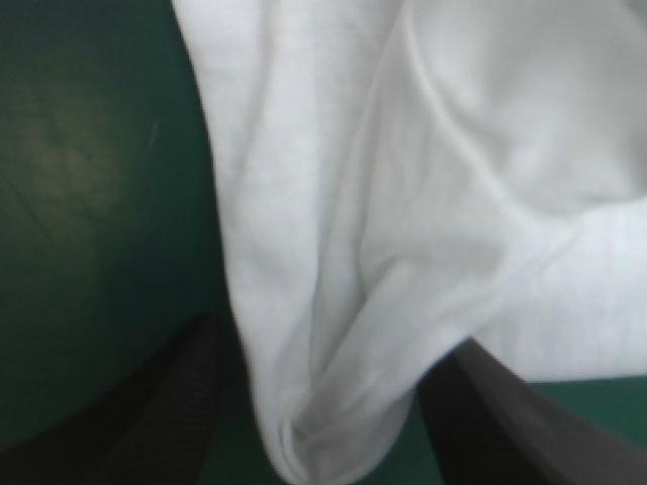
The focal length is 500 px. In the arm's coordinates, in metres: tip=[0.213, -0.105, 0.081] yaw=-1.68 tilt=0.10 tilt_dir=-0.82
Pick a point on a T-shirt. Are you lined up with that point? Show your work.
T-shirt: pixel (324, 303)
Spot straight below the gripper: (325, 348)
Error right in the picture ≈ 0.000 m
Error up in the picture ≈ 0.011 m
Picture right, in the arm's axes = (cos(yaw), sin(yaw)) = (cos(-1.68), sin(-1.68)) = (-0.109, -0.994)
Picture up, in the arm's axes = (-sin(yaw), cos(yaw)) = (0.994, -0.109)
Move = error right × picture right + error up × picture up = 0.000 × (-0.109, -0.994) + 0.011 × (0.994, -0.109) = (0.011, -0.001) m
New position = tip + move = (0.213, -0.105) + (0.011, -0.001) = (0.224, -0.106) m
Length of the move = √(0.011² + (-0.001)²) = 0.011 m
Lined up (within 0.02 m)? 0.011 < 0.02, so yes
